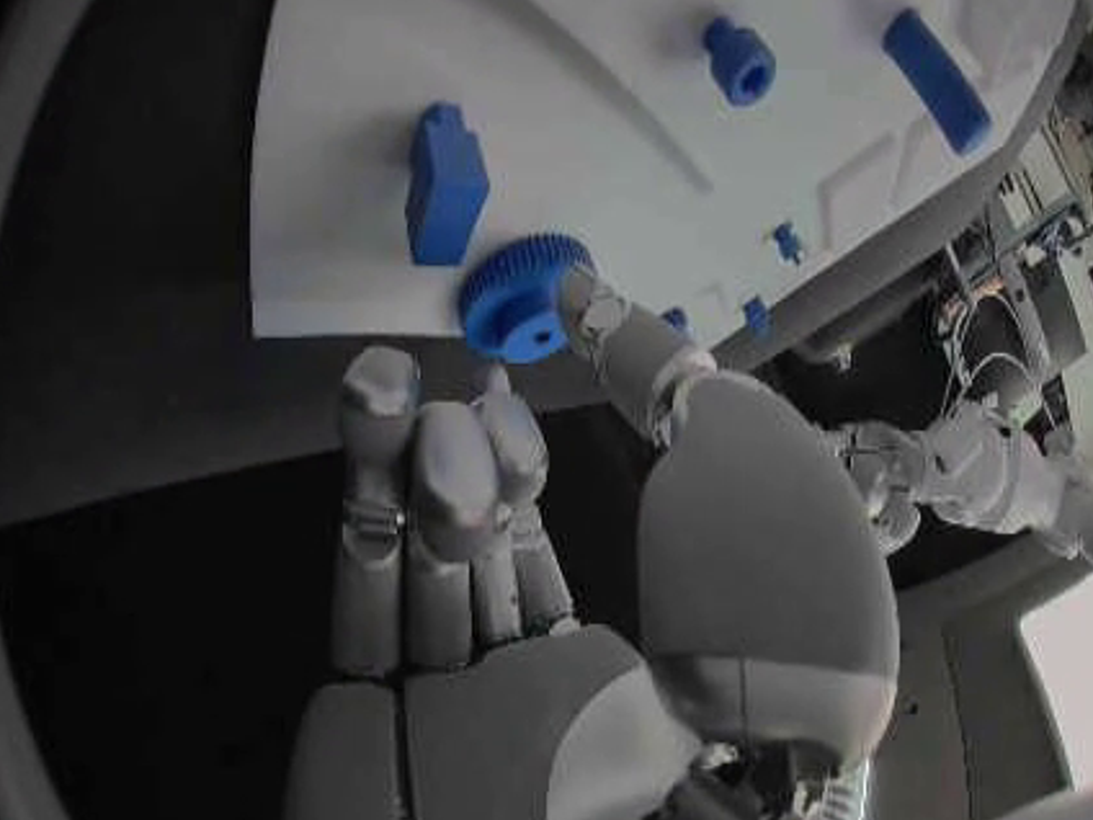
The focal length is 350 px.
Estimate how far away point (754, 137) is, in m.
0.105
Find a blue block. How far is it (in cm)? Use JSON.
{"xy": [449, 184], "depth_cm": 5.8}
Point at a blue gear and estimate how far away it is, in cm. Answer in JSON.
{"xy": [506, 308], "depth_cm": 12.6}
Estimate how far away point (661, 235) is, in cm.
15.0
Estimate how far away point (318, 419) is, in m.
0.170
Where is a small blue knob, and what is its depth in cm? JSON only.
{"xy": [743, 68], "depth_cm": 5.2}
